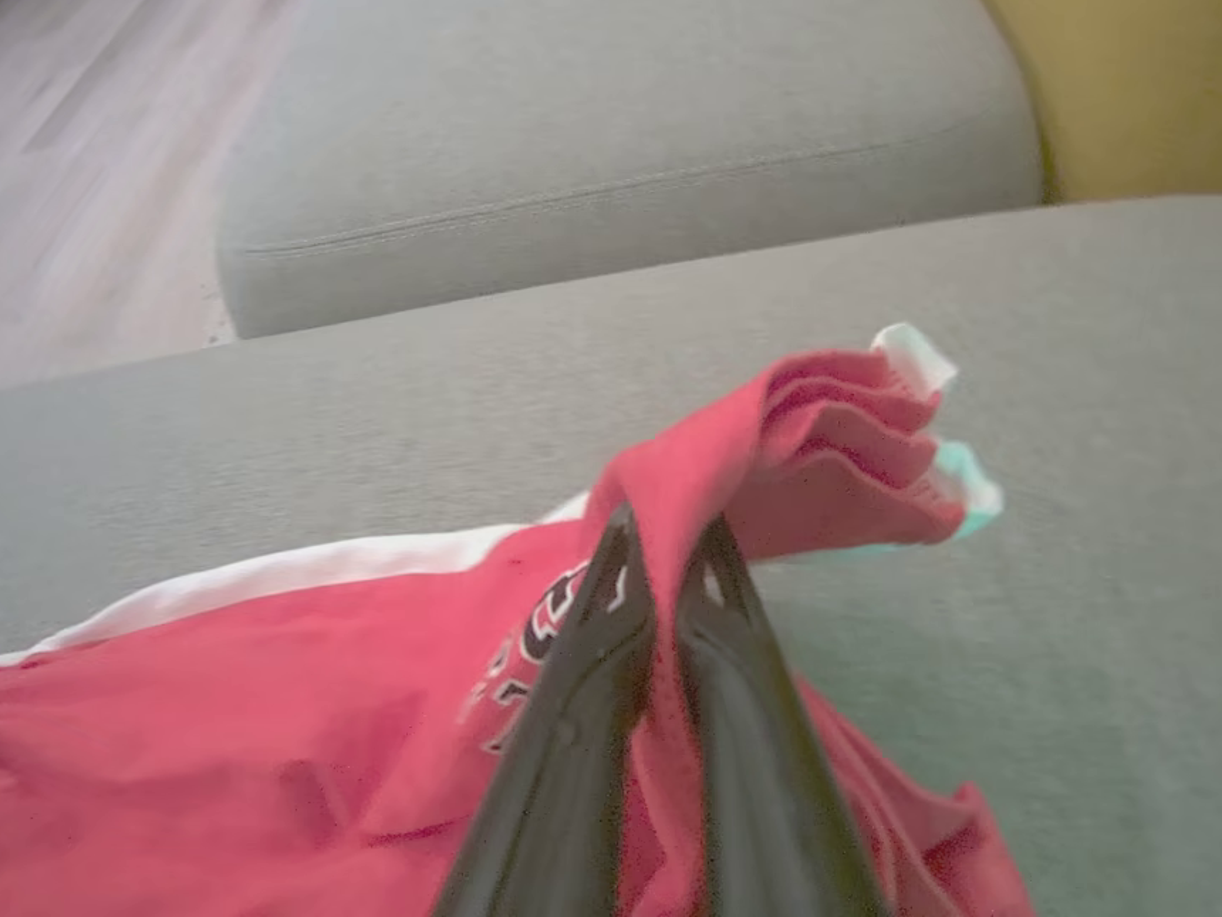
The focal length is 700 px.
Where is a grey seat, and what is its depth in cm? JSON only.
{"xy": [607, 83], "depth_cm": 43.2}
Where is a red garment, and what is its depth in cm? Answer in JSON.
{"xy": [222, 758], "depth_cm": 16.6}
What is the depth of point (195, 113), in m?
1.314
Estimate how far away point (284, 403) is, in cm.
29.7
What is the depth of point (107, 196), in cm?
120.5
